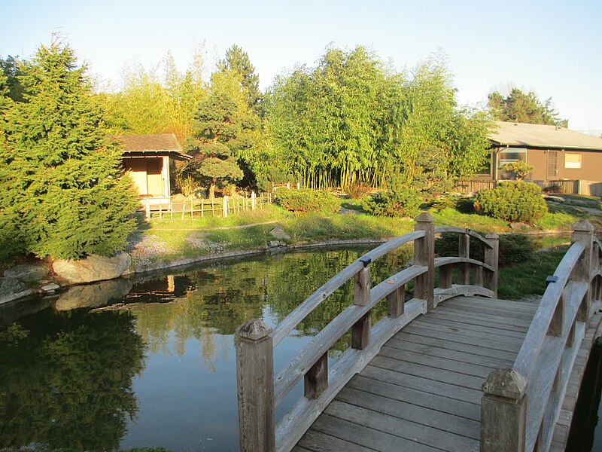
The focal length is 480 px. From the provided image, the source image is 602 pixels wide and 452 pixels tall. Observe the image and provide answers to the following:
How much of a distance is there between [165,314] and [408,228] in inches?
503

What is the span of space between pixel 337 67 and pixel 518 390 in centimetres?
3053

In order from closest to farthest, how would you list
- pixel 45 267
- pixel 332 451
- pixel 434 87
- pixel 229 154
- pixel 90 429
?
pixel 332 451 → pixel 90 429 → pixel 45 267 → pixel 229 154 → pixel 434 87

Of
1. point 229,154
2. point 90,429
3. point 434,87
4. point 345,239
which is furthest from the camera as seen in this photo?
point 434,87

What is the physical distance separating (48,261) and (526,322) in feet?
36.2

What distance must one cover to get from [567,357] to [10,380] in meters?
6.44

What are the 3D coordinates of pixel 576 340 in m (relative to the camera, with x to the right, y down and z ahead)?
(2.42, 1.00, 4.21)

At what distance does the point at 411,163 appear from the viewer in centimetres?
2545

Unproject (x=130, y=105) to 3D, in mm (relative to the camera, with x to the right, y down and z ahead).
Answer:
(-10333, -7322, 29031)

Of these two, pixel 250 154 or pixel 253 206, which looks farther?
pixel 250 154

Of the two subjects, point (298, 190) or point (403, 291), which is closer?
point (403, 291)

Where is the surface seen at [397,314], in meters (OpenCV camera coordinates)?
(0.91, 0.83, 4.52)

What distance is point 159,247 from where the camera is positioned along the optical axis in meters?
14.5

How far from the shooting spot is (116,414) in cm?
528

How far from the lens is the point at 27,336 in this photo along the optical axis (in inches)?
314

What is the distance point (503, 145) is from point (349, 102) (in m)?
10.9

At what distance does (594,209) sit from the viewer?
22.6 m

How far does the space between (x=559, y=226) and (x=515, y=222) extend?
193cm

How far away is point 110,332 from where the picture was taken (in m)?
8.21

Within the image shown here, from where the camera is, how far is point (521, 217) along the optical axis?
1983 cm

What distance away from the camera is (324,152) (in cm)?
2456

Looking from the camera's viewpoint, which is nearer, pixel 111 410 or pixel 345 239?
pixel 111 410

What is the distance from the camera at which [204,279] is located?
1234cm
